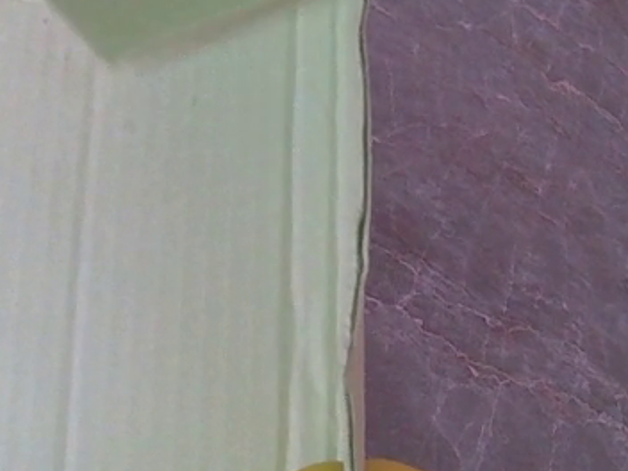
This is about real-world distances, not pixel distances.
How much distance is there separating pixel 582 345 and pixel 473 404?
0.05 m

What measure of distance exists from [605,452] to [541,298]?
53 mm

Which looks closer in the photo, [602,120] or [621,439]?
[621,439]

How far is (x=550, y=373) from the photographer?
0.723ft

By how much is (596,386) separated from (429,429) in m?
0.07

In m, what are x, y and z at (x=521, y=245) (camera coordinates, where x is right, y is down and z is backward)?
(0.074, 0.004, -0.244)

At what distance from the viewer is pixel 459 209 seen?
0.787 feet

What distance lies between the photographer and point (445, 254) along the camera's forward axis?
0.747 feet

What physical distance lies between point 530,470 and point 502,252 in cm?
7.3

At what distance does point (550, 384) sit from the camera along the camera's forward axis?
21.8cm

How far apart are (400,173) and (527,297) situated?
2.36 inches

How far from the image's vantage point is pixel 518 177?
0.853ft

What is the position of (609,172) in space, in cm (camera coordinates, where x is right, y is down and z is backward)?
(12.4, -2.7, -28.5)

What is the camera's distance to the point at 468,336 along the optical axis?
0.21 m

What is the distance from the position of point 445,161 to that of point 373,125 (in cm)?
2.9

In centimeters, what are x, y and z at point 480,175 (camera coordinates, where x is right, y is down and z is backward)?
(6.1, -2.2, -25.2)

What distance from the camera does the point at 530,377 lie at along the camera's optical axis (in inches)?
8.51

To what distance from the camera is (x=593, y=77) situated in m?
0.32

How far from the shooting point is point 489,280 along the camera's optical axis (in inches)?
9.03
